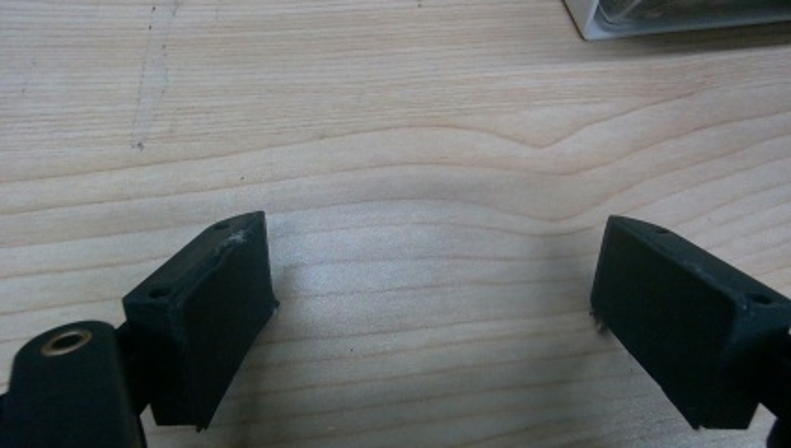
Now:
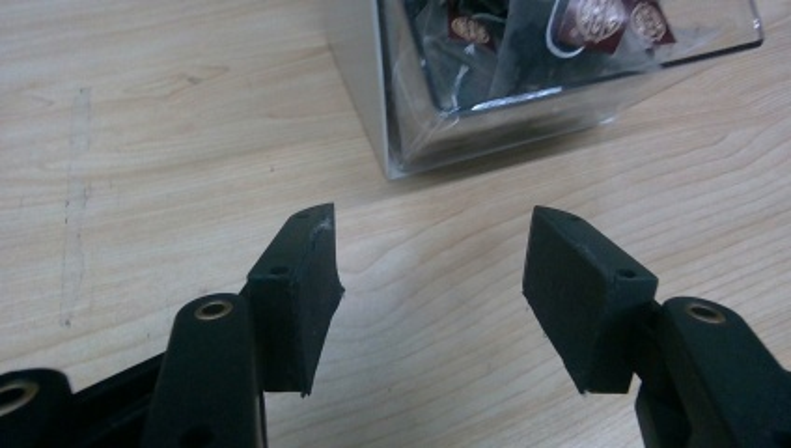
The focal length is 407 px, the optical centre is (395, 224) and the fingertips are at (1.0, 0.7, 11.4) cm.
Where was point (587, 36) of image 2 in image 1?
out of view
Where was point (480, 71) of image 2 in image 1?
out of view
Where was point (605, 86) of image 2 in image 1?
out of view
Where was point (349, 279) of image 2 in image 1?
[524, 154]
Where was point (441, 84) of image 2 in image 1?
out of view
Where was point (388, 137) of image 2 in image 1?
out of view
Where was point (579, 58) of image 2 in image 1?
out of view
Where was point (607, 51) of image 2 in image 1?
out of view
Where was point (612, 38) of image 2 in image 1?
out of view
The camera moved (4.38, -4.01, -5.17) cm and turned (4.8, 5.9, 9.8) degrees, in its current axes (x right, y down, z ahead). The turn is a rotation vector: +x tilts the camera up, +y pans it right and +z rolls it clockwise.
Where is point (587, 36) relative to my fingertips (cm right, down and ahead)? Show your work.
In image 1: out of view, so can't triangulate
Depth ~ 12.7 cm
Right of the camera = (x - centre x) * depth / focal length = (587 - 395) * 12.7 / 407 = 6.0 cm
Down from the camera = (y - centre y) * depth / focal length = (36 - 224) * 12.7 / 407 = -5.9 cm
Offset = (right, down, depth) - fingertips = (6.0, -5.9, 12.7) - (1.0, 0.7, 11.4) = (5.0, -6.6, 1.3) cm
Would the fingertips close on that exact spot? no
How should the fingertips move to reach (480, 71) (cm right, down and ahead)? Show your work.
In image 1: out of view, so can't triangulate
Depth ~ 13.8 cm
Right of the camera = (x - centre x) * depth / focal length = (480 - 395) * 13.8 / 407 = 2.9 cm
Down from the camera = (y - centre y) * depth / focal length = (71 - 224) * 13.8 / 407 = -5.2 cm
Offset = (right, down, depth) - fingertips = (2.9, -5.2, 13.8) - (1.0, 0.7, 11.4) = (1.9, -5.9, 2.4) cm
Would the fingertips close on that exact spot? no
